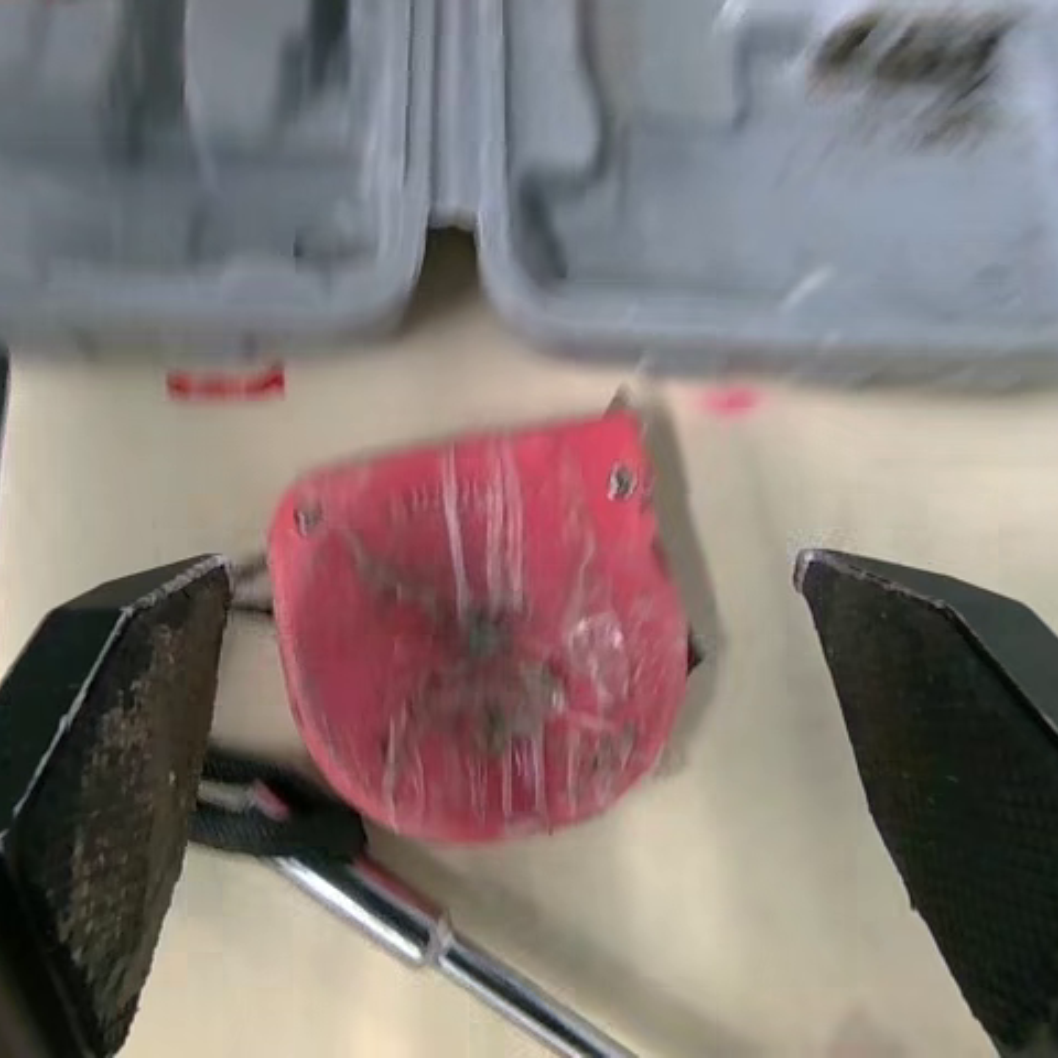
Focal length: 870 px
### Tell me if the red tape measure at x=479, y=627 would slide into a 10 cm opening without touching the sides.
yes

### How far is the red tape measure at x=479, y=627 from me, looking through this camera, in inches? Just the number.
4.9

